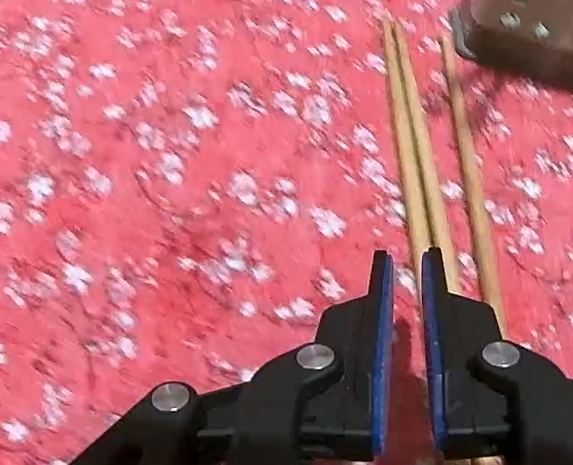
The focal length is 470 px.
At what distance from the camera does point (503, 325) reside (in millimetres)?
153

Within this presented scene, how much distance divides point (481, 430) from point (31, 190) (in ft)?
0.553

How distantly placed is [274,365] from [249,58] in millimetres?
168

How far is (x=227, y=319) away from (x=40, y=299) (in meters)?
0.066

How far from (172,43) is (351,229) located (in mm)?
125

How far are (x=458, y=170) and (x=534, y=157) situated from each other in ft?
0.148

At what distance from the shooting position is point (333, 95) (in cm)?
20.5

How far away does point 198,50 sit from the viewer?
0.689 ft

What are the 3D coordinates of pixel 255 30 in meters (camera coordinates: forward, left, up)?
(0.222, 0.019, 0.099)

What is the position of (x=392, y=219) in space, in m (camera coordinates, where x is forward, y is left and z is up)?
(0.176, -0.040, 0.005)

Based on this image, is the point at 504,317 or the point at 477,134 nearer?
the point at 504,317

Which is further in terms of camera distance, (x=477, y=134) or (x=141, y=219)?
(x=477, y=134)

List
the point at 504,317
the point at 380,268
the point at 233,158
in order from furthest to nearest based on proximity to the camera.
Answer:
1. the point at 233,158
2. the point at 504,317
3. the point at 380,268

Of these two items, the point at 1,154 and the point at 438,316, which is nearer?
the point at 438,316

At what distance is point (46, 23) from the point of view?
209 millimetres

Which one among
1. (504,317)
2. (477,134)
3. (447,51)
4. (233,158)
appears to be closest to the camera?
(504,317)

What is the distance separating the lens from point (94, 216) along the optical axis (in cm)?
16.3

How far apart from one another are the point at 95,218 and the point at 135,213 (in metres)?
0.015

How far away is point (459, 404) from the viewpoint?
0.224 feet

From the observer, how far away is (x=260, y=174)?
180mm

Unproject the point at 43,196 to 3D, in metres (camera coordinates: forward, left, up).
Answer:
(0.164, 0.095, 0.009)

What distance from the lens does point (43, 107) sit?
0.183 m

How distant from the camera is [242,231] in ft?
0.549
